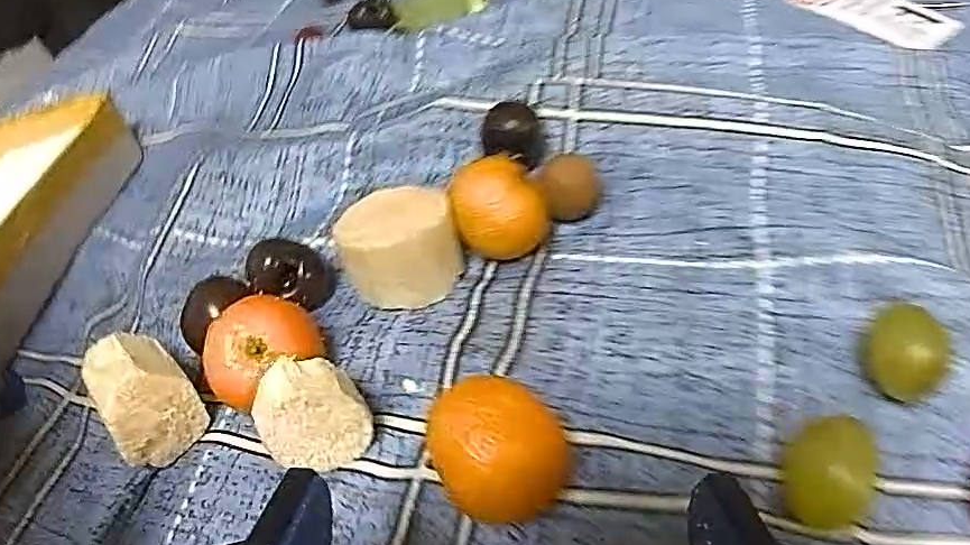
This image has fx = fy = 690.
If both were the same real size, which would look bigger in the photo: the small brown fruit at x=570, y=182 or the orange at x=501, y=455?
The orange.
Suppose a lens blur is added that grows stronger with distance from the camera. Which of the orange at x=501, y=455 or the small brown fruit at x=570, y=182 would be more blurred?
The small brown fruit.
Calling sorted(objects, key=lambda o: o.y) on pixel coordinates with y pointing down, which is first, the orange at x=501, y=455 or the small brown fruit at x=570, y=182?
The small brown fruit.
